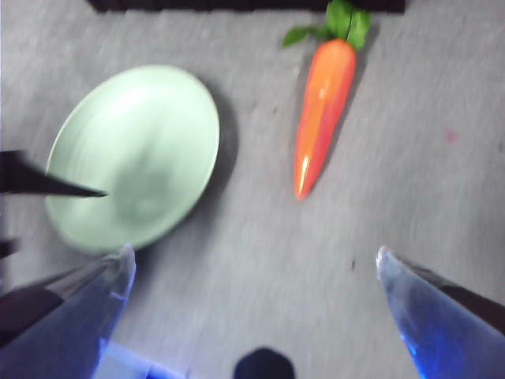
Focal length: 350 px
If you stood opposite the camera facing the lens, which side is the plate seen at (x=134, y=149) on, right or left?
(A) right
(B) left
(A) right
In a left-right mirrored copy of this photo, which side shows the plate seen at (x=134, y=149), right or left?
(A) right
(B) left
(A) right
